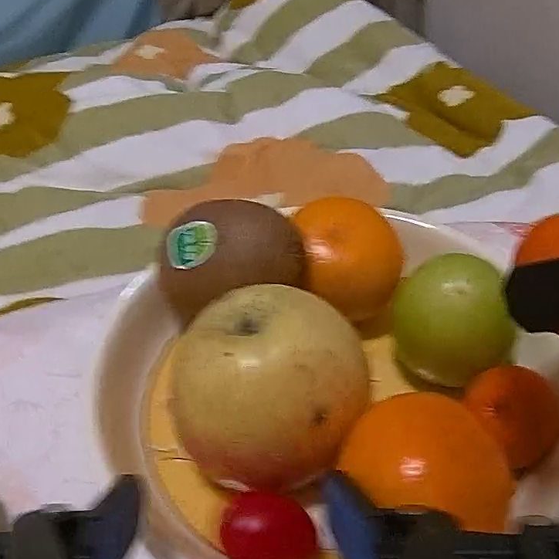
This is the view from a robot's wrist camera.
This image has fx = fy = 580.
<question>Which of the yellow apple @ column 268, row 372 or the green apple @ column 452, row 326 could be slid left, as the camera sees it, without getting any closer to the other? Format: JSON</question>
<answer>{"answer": "the yellow apple"}</answer>
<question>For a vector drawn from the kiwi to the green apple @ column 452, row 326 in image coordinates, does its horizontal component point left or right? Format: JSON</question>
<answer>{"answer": "right"}</answer>
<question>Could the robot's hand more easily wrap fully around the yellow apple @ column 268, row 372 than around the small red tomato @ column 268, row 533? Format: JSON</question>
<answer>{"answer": "no"}</answer>
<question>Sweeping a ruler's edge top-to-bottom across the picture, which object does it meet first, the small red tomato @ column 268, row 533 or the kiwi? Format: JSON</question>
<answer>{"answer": "the kiwi"}</answer>
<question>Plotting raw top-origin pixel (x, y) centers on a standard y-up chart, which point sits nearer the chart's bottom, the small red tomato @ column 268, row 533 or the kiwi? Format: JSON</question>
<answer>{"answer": "the kiwi"}</answer>
